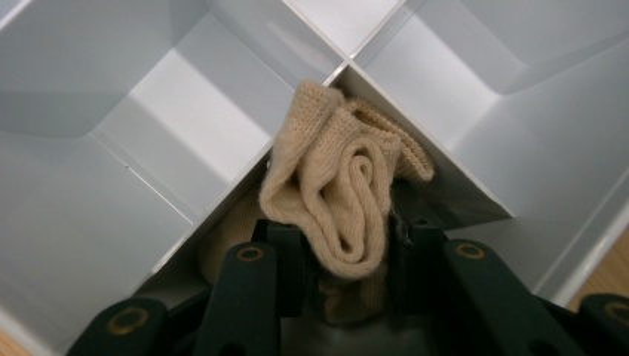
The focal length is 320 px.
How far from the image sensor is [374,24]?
13.4 centimetres

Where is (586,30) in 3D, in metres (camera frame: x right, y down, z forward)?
(0.095, -0.051, 0.112)

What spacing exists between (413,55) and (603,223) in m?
0.096

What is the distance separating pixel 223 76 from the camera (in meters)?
0.130

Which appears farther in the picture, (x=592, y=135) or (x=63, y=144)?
(x=63, y=144)

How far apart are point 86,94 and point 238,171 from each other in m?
0.058

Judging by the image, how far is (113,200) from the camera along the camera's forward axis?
128mm

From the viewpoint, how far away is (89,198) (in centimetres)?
12.7

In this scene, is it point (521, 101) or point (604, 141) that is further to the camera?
point (521, 101)

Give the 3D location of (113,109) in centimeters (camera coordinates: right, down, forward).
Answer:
(-7.9, -2.7, 12.6)

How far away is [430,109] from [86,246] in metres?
0.151

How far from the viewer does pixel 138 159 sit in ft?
0.417

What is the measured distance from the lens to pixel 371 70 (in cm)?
13.4

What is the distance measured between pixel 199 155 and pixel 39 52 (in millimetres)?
57

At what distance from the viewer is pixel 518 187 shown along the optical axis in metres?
0.094

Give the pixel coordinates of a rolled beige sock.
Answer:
(344, 200)

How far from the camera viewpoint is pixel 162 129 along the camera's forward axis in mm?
128

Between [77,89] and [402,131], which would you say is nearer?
[402,131]
